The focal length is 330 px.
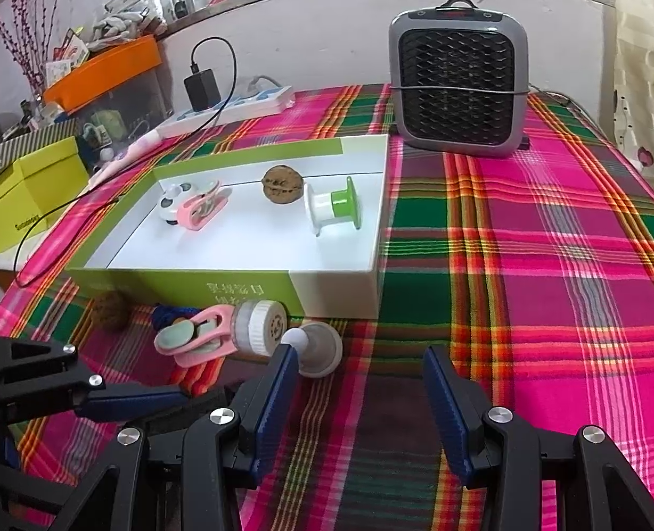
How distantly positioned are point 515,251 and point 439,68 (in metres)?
0.155

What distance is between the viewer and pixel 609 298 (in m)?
0.134

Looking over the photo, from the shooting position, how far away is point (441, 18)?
0.187 m

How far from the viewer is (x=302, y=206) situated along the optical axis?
245 mm

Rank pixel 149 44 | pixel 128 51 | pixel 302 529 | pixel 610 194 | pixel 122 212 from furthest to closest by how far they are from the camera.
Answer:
pixel 149 44 → pixel 128 51 → pixel 122 212 → pixel 610 194 → pixel 302 529

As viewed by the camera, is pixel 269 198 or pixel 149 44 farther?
pixel 149 44

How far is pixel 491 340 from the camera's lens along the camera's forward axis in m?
0.139

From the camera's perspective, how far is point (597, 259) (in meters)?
0.153

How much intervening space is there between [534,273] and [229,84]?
670mm

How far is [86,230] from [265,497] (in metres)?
0.375

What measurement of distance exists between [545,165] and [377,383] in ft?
0.806

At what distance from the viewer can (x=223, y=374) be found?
0.156m

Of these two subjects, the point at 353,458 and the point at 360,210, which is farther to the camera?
the point at 360,210

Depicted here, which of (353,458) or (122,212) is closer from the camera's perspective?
(353,458)

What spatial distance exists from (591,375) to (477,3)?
1.899 ft

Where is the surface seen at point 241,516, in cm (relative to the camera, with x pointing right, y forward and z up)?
(-3.8, 10.3, -10.3)

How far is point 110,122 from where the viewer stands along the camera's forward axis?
50.2 cm

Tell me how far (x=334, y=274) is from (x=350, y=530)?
108 millimetres

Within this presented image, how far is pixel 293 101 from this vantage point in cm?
46.3

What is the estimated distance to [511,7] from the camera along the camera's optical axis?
1.179 feet

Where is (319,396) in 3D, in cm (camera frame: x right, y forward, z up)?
(-0.4, 13.9, -5.9)

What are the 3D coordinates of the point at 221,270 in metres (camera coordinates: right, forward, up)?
(-0.052, 0.157, -0.002)

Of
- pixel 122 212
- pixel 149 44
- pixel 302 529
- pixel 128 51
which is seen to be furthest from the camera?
pixel 149 44
